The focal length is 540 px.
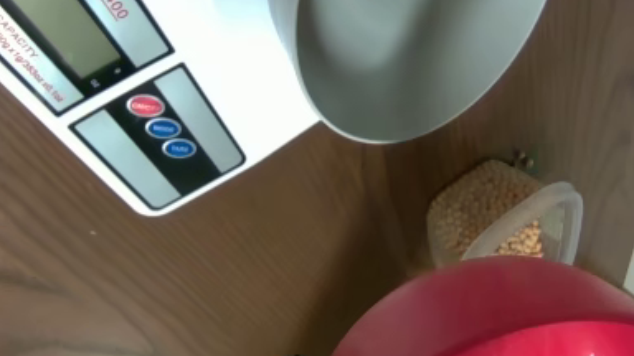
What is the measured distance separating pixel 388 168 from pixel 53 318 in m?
0.232

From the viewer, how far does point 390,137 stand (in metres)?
0.226

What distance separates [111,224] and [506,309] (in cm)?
25.5

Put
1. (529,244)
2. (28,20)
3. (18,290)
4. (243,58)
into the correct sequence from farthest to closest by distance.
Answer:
(529,244), (18,290), (243,58), (28,20)

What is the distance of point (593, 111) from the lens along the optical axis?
0.478 m

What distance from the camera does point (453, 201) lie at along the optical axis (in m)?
0.414

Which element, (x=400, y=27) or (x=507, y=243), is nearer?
(x=400, y=27)

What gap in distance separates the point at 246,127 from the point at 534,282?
0.203 meters

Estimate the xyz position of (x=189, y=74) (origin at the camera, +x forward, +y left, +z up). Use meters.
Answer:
(0.235, 0.055, 0.044)

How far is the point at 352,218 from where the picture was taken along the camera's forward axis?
391mm

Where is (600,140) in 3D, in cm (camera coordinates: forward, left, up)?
(52.0, -27.9, 3.6)

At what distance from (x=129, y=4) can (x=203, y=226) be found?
0.494 feet

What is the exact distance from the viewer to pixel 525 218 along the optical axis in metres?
0.368

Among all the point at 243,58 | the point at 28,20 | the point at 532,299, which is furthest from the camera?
the point at 243,58

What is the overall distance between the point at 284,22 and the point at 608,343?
0.433 ft

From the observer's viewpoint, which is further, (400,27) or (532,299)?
(400,27)

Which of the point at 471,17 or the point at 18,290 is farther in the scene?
the point at 18,290

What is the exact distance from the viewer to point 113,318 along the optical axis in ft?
1.084

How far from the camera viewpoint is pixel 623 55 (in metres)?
0.446

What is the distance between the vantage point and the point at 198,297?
35.9cm

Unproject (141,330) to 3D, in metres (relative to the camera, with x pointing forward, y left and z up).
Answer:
(0.350, 0.115, -0.100)

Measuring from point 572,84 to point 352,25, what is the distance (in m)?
0.274

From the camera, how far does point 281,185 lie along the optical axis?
0.336m
